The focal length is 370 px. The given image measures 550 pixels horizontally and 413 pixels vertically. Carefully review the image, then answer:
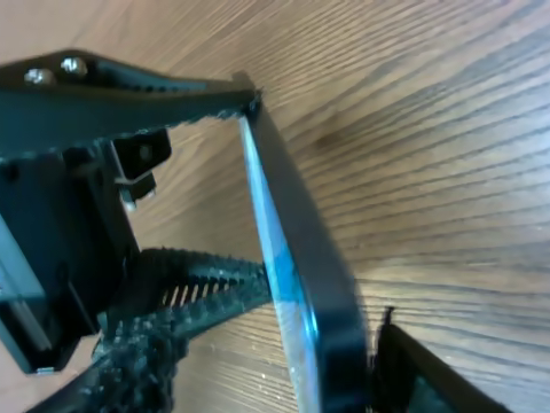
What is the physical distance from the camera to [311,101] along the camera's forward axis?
0.847 ft

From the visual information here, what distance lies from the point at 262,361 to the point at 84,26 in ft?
1.869

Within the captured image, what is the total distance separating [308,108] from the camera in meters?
0.260

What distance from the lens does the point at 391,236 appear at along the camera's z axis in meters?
0.216

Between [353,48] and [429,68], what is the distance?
0.054 meters

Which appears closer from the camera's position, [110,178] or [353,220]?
[110,178]

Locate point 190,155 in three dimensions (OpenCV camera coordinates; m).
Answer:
(-0.082, -0.050, 0.364)

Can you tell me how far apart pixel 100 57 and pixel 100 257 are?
82mm

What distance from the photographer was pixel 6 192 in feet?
0.354

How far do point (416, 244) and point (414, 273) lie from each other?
1.6 cm

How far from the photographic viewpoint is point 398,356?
7.8 centimetres

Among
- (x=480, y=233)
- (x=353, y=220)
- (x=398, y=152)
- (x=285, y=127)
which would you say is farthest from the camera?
(x=285, y=127)

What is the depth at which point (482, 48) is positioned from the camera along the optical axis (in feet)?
0.598

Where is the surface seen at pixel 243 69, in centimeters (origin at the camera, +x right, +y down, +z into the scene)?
(-2.6, -11.4, 30.9)

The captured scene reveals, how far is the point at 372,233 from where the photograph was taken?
0.736 feet

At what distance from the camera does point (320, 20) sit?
253mm

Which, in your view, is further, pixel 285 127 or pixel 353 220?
pixel 285 127
